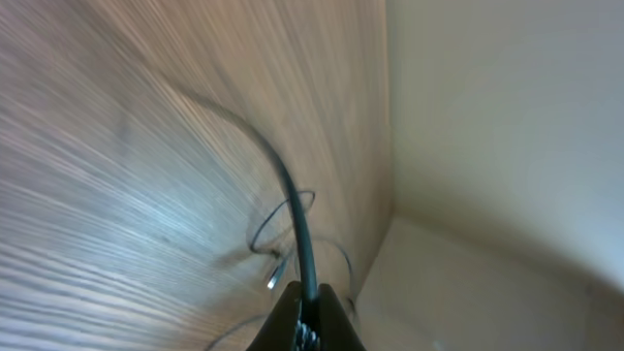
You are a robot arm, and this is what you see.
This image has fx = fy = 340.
- the spot at pixel 21,80 depth (from camera): 16.2 centimeters.
- relative depth the spot at pixel 376,81 wrt the spot at pixel 321,76: 18.1 centimeters.
- the spot at pixel 230,169 distance to camera: 32.5 centimeters.
